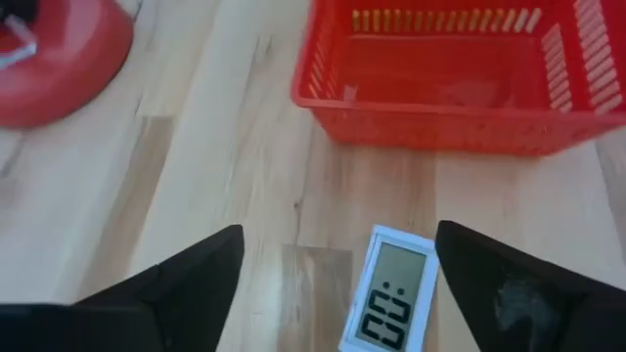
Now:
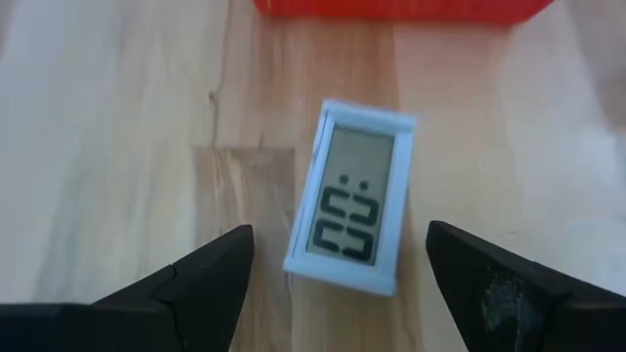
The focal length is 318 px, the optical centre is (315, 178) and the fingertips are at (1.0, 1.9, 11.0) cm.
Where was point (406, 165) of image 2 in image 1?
[433, 279]
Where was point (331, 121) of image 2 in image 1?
[379, 241]
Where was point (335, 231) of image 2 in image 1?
[377, 324]
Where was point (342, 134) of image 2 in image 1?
[387, 250]
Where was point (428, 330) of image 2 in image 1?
out of view
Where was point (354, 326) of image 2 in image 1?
out of view
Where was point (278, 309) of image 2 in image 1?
out of view
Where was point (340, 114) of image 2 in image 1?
[387, 237]
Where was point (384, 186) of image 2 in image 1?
[415, 293]
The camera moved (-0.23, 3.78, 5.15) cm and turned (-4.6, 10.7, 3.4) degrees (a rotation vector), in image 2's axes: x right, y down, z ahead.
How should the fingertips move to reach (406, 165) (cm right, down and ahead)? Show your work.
Match in image 1: (433, 279)
Lens distortion: small
With the camera's turn undone = (433, 279) rotated by (4.6, -10.7, -3.4) degrees = (372, 242)
Shift in y = 242 - 165 = 77 px
Pixels from centre = 242 - 178 = 64 px
Depth = (focal length * move down - pixels from centre * move ahead) / shift = (318 * 3.78 - 64 * 5.15) / 77 = (1202.04 - 329.6) / 77 = 872.44 / 77 = 11.3 cm
Right of the camera = (x - centre x) * depth / focal length = (406 - 315) * 11.3 / 318 = 3.2 cm
Down from the camera = (y - centre y) * depth / focal length = (165 - 178) * 11.3 / 318 = -0.5 cm
From the fingertips = (right, down, depth) - fingertips = (3.2, -0.5, 11.3) - (1.0, 1.9, 11.0) = (2.2, -2.4, 0.3) cm
Between the fingers? no
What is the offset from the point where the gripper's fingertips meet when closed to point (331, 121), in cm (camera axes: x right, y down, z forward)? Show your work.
Match in image 1: (379, 241)
Lens distortion: small
With the camera's turn undone = (379, 241) rotated by (4.6, -10.7, -3.4) degrees = (321, 212)
Shift in y = 212 - 121 = 91 px
Pixels from centre = 212 - 178 = 34 px
Depth = (focal length * move down - pixels from centre * move ahead) / shift = (318 * 3.78 - 34 * 5.15) / 91 = (1202.04 - 175.1) / 91 = 1026.94 / 91 = 11.3 cm
Right of the camera = (x - centre x) * depth / focal length = (331 - 315) * 11.3 / 318 = 0.6 cm
Down from the camera = (y - centre y) * depth / focal length = (121 - 178) * 11.3 / 318 = -2.0 cm
From the fingertips = (right, down, depth) - fingertips = (0.6, -2.0, 11.3) - (1.0, 1.9, 11.0) = (-0.4, -3.9, 0.3) cm
Between the fingers? no
